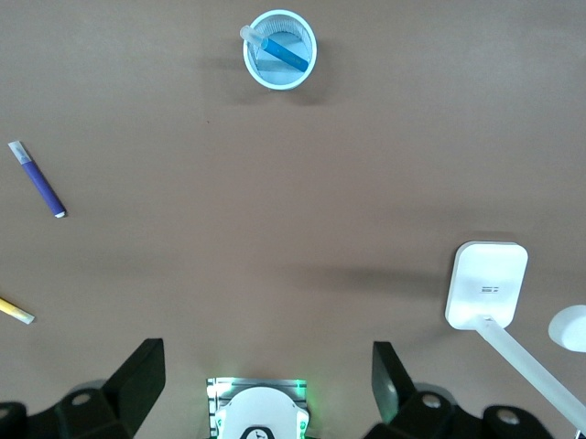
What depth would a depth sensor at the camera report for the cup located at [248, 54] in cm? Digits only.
43.7
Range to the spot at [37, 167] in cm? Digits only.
56.6
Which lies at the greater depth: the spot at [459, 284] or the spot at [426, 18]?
spot at [459, 284]
